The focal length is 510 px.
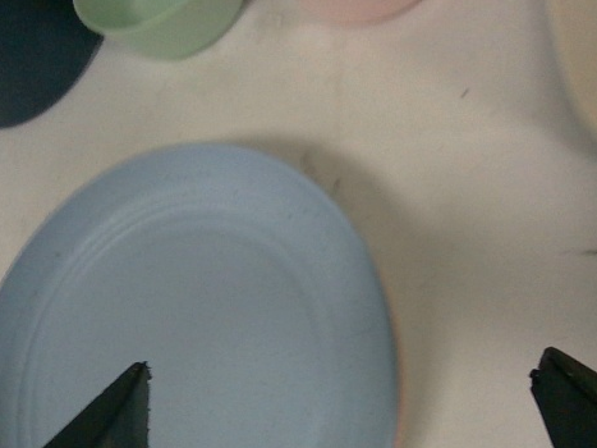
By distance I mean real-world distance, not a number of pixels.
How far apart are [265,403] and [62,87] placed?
0.902ft

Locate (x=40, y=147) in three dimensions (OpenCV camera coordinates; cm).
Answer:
(-18.7, -5.5, 36.4)

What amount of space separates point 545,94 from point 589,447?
0.19 meters

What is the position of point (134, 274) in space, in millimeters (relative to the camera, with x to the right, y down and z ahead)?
(-92, 28, 281)

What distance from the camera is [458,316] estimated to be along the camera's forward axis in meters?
0.21

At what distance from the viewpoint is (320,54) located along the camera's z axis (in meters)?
0.29

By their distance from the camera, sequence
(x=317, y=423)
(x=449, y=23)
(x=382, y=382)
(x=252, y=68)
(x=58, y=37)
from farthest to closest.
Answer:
(x=58, y=37), (x=252, y=68), (x=449, y=23), (x=317, y=423), (x=382, y=382)

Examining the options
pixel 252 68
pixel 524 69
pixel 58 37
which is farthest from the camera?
pixel 58 37

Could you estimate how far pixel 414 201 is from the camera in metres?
0.24

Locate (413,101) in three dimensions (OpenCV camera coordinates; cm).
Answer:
(5.7, -6.1, 26.0)

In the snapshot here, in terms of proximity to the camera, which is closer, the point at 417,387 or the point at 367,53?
the point at 417,387

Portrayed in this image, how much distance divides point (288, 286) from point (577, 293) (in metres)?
0.12

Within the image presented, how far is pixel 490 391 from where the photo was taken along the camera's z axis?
0.20m

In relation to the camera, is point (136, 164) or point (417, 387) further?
point (136, 164)

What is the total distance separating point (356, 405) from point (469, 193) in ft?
0.35

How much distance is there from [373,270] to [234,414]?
0.320 feet

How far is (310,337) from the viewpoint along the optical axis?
22.7 cm

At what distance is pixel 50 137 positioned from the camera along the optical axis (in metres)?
0.36

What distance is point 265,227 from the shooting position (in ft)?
0.84

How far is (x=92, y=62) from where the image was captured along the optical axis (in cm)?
37.2

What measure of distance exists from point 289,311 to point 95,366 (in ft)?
0.39

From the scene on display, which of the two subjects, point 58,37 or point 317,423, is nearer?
point 317,423

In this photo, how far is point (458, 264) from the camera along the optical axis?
0.22 m
